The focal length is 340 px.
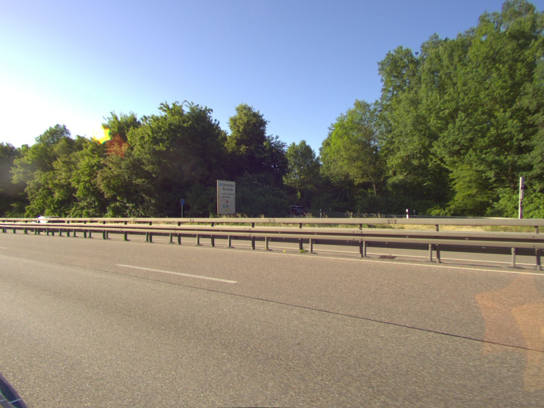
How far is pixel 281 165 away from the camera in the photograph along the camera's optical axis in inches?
1735

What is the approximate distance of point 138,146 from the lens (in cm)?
3825

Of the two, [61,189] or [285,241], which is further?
[61,189]

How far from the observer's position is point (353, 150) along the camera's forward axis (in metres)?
49.2

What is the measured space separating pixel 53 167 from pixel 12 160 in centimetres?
2066

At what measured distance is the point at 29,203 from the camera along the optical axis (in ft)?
213

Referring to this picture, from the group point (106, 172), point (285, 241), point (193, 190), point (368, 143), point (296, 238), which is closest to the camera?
point (296, 238)

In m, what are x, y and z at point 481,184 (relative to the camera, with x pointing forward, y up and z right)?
(35.42, 1.98, 21.23)

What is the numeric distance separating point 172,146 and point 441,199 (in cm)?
3300

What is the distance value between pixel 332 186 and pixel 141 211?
34.6 m

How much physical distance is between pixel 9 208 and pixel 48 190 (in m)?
16.4

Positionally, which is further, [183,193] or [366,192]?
[366,192]

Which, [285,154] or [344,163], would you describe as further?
[344,163]

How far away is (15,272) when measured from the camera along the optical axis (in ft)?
27.5

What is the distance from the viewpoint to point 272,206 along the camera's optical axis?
36.7 m

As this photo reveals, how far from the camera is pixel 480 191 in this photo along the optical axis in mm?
34370

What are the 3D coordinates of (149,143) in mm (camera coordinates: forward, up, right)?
(39032, 6896, -14349)

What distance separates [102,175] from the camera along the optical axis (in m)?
39.0

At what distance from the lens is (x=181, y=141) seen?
37854 millimetres

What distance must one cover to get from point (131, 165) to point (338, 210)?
31.7 m

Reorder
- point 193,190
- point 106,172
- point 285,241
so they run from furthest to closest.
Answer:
point 106,172 > point 193,190 > point 285,241

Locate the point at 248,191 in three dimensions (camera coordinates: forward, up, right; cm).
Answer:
(4038, 146, -289)

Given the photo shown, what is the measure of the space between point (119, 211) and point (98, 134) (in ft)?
37.5
